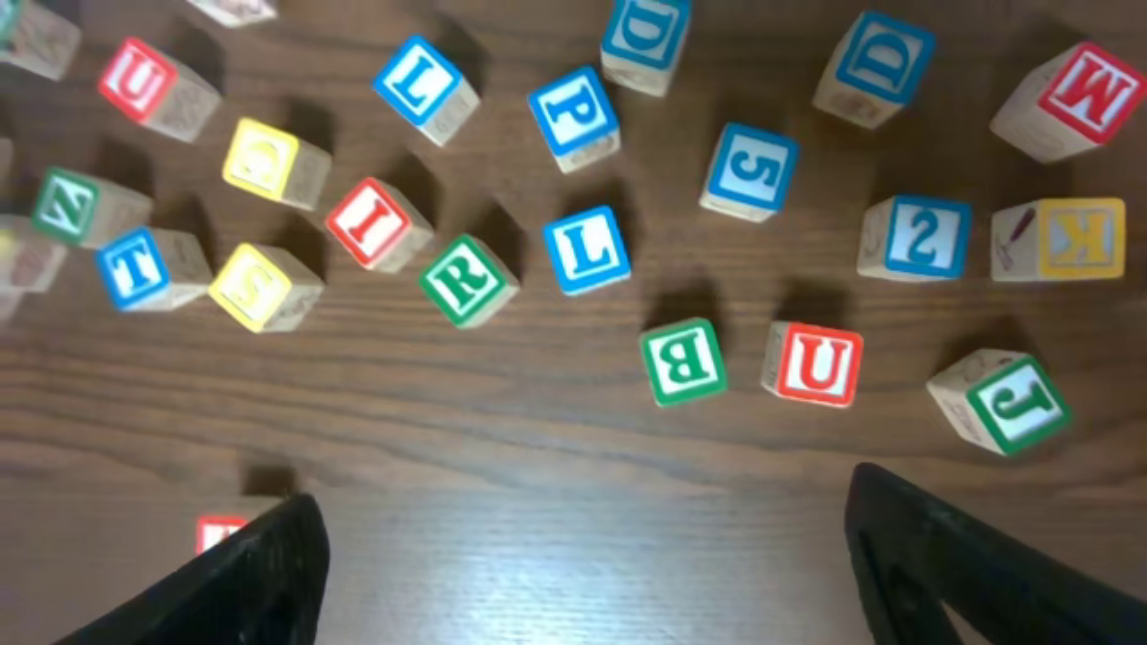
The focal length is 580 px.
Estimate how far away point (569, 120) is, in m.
0.242
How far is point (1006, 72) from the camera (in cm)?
25.2
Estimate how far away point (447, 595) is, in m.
0.282
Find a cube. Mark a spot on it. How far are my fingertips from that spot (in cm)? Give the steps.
Where the fingertips would meet: pixel (566, 533), depth ~ 9.5 cm
Cube: pixel (570, 108), depth ~ 24.2 cm
Ahead = object depth - fingertip depth = 24.2 - 9.5 = 14.7 cm
Right of the fingertips ~ 0.1 cm
Down from the fingertips ~ -12.3 cm
Total distance = sqrt(ahead**2 + right**2 + down**2) = sqrt(14.7**2 + 0.1**2 + (-12.3)**2) = 19.2 cm
